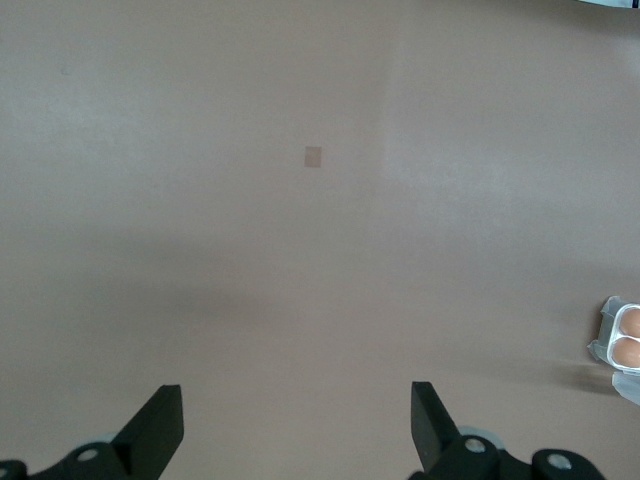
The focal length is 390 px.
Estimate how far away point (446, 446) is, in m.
0.113
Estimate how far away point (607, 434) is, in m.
0.611
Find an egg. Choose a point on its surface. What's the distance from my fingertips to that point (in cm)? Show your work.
Where the fingertips would meet: at (298, 390), depth ≈ 16.4 cm
Egg: at (625, 349), depth ≈ 55.7 cm
Forward = object depth − fingertip depth = 55.7 − 16.4 = 39.3 cm
Right of the fingertips ≈ 44.8 cm
Down from the fingertips ≈ 9.0 cm
Straight-line distance = √(forward² + right² + down²) = √(39.3² + 44.8² + 9.0²) = 60.3 cm
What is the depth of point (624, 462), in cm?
61.7
